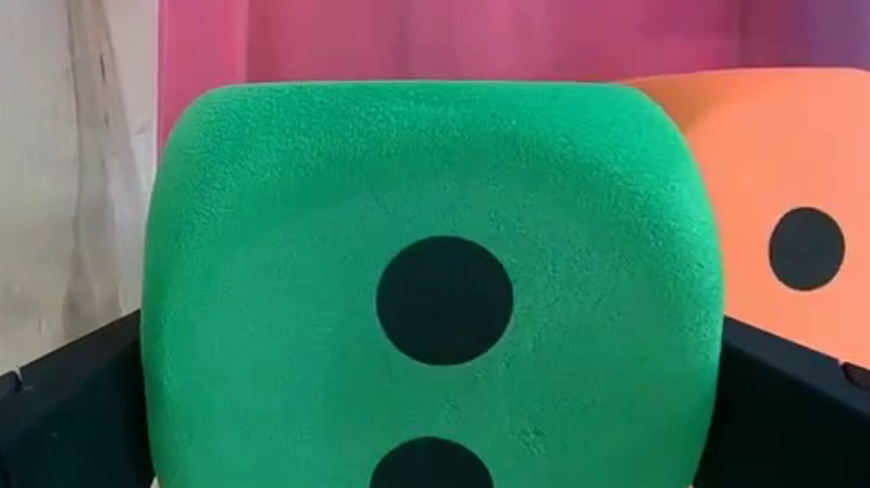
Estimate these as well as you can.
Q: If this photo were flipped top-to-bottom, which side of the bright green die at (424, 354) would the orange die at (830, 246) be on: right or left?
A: Right
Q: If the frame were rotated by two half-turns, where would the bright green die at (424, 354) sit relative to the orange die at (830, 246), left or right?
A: Left
